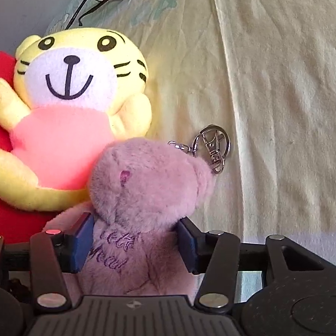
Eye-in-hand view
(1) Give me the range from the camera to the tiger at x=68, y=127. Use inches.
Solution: 7.7 in
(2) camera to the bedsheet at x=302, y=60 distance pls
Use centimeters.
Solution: 14.8 cm
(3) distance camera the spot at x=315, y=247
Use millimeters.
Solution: 119 mm
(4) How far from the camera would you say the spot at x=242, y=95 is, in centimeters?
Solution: 17.4 cm
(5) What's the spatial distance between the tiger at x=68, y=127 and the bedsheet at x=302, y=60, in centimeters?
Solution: 16.9 cm
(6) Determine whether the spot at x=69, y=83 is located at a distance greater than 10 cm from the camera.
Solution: Yes
